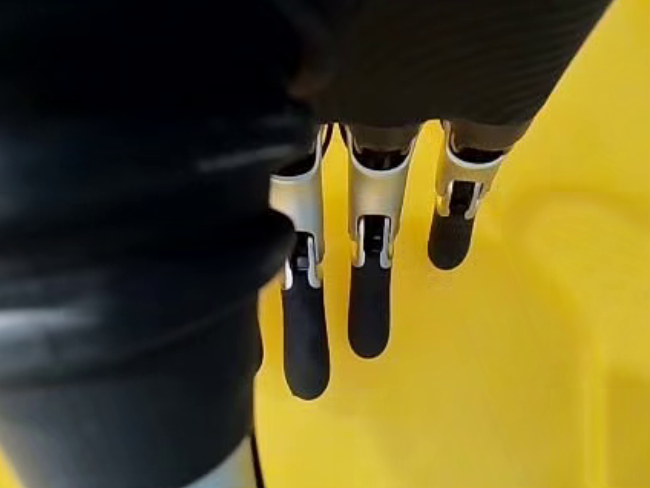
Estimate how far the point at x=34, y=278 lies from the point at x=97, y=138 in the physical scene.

The point at x=97, y=138 and the point at x=34, y=278 are 14 mm apart.

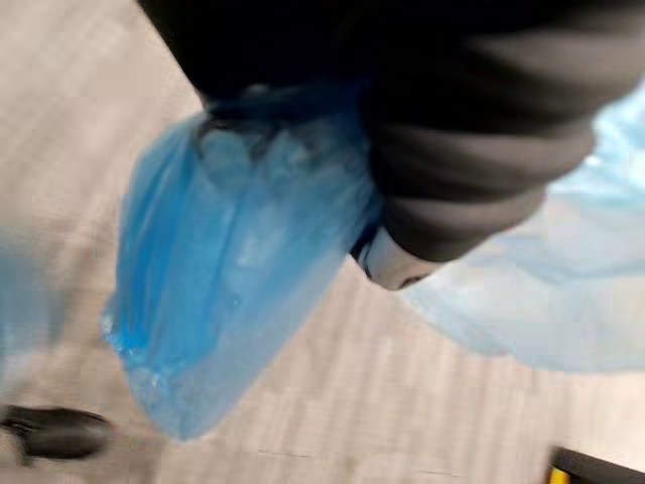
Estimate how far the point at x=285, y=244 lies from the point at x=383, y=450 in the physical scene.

The point at x=383, y=450 and the point at x=285, y=244 are 899 mm apart.

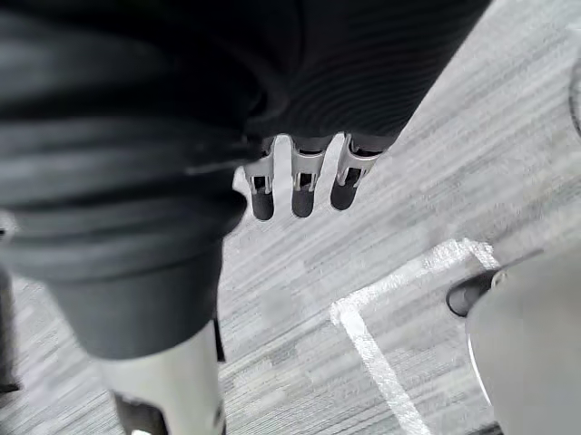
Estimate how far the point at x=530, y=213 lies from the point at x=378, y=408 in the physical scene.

The point at x=378, y=408 and the point at x=530, y=213 are 450 mm apart.

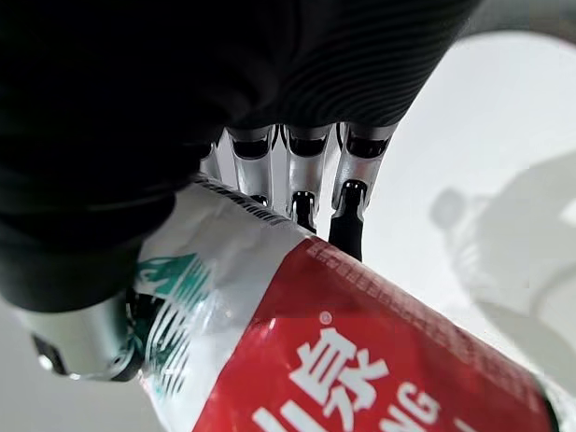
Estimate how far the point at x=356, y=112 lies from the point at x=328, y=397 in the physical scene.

The point at x=328, y=397 and the point at x=356, y=112 are 69 mm apart.

